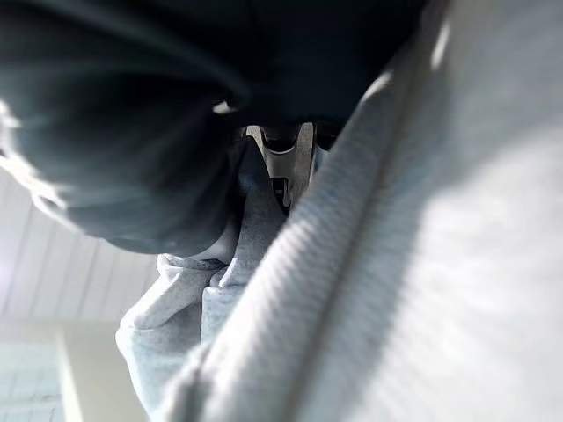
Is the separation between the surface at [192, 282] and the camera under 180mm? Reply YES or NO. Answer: YES
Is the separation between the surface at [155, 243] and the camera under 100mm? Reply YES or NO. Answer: YES
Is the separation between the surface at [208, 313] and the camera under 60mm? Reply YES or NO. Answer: NO
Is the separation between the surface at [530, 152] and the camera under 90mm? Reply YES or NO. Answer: YES
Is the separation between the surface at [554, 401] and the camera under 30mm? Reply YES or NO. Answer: NO
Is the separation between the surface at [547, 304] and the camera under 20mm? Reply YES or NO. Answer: NO
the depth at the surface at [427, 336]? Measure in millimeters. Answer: The surface at [427, 336] lies at roughly 41mm from the camera.
